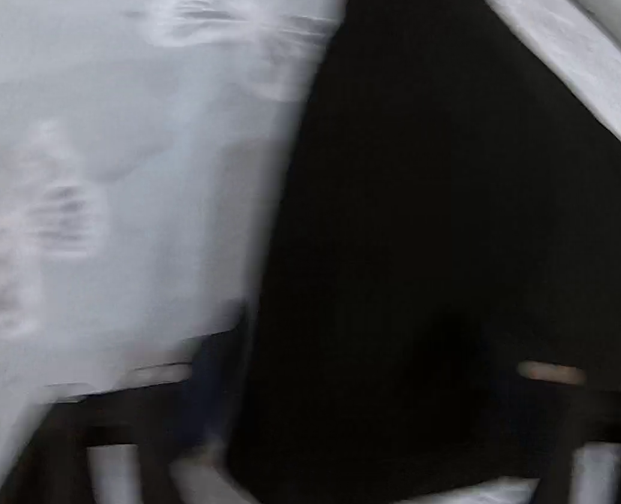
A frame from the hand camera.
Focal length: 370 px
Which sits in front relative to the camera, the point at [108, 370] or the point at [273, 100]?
Between the point at [273, 100] and the point at [108, 370], the nearer to the camera turns out to be the point at [108, 370].

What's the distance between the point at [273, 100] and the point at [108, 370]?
The point at [273, 100] and the point at [108, 370] are 13 cm apart.

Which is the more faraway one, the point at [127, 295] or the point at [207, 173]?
From the camera's viewpoint, the farther of the point at [127, 295] and the point at [207, 173] is the point at [207, 173].

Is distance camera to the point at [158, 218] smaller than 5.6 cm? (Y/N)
N

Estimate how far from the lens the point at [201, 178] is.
Along the camera's viewing axis, the point at [201, 178] is 13 cm out.

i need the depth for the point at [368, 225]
The point at [368, 225] is at a depth of 13 cm.

